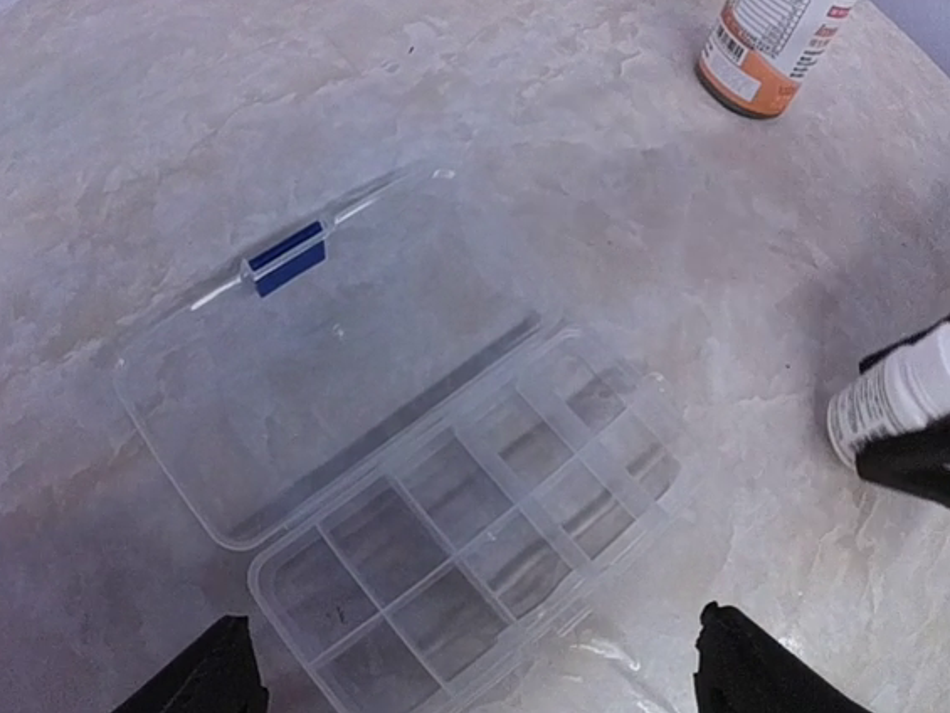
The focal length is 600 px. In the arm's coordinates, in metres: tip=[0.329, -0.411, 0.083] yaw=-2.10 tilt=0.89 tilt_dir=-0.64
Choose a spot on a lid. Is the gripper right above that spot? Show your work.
Lid: at (358, 394)
Going straight down, the gripper lands at: (445, 632)
Offset right in the image ~ -0.027 m
Offset up in the image ~ 0.074 m
Image right, in the arm's axes = (cos(yaw), sin(yaw)) = (cos(-2.10), sin(-2.10)) = (-0.505, -0.863)
Image up, in the arm's axes = (-sin(yaw), cos(yaw)) = (0.863, -0.505)
Move = offset right * image right + offset up * image up = -0.027 * (-0.505, -0.863) + 0.074 * (0.863, -0.505) = (0.077, -0.014) m
Goal = tip + move = (0.329, -0.411) + (0.077, -0.014) = (0.406, -0.425) m
Distance to move = sqrt(0.077**2 + (-0.014)**2) = 0.078 m
Lined up (within 0.02 m)? 0.078 >= 0.02, so no
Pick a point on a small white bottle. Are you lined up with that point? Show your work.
Small white bottle: at (930, 379)
Going straight down, the gripper lands at: (445, 632)
Offset right in the image ~ 0.142 m
Offset up in the image ~ 0.058 m
Image right, in the arm's axes = (cos(yaw), sin(yaw)) = (cos(-2.10), sin(-2.10)) = (-0.505, -0.863)
Image up, in the arm's axes = (-sin(yaw), cos(yaw)) = (0.863, -0.505)
Move = offset right * image right + offset up * image up = 0.142 * (-0.505, -0.863) + 0.058 * (0.863, -0.505) = (-0.022, -0.152) m
Goal = tip + move = (0.329, -0.411) + (-0.022, -0.152) = (0.307, -0.563) m
Distance to move = sqrt((-0.022)**2 + (-0.152)**2) = 0.154 m
Lined up (within 0.02 m)? 0.154 >= 0.02, so no
